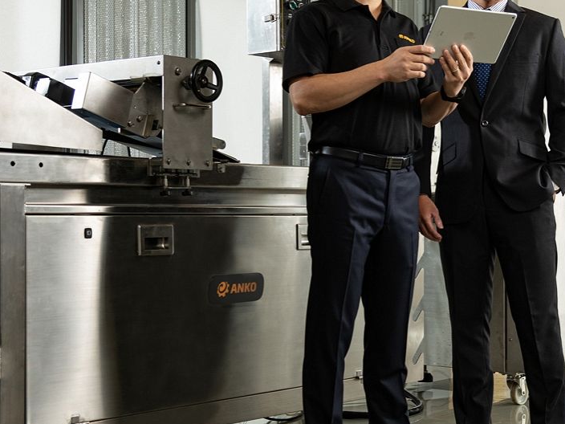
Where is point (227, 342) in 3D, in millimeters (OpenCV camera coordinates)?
(-153, 363, 2650)

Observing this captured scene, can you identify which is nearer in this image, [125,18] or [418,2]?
[125,18]

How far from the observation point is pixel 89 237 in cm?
234

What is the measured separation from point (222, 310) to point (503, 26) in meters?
1.07

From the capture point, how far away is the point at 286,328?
2810 millimetres

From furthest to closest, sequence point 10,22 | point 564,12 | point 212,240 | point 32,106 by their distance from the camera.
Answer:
point 564,12
point 10,22
point 212,240
point 32,106

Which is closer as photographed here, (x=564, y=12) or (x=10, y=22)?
(x=10, y=22)

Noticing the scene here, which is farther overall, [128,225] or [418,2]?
[418,2]

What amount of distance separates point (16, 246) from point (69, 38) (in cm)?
312

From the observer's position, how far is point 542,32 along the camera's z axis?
252 centimetres

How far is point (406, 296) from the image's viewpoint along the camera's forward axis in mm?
2445

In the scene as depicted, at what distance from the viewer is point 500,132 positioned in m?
2.48

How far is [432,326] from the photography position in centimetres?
399

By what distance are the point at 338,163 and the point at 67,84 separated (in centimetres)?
74

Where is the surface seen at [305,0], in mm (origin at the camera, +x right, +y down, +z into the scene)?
(76, -700, 3120)

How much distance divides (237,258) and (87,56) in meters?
2.72

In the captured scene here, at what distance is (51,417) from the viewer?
7.43ft

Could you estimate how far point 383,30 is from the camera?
244 cm

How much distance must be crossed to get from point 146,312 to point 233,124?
11.6 feet

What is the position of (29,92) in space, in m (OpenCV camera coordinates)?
(-0.58, -0.27, 2.19)

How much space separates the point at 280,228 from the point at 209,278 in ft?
1.02

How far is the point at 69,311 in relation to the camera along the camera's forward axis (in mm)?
2299

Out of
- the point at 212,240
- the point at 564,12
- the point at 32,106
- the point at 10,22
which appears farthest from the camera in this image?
the point at 564,12
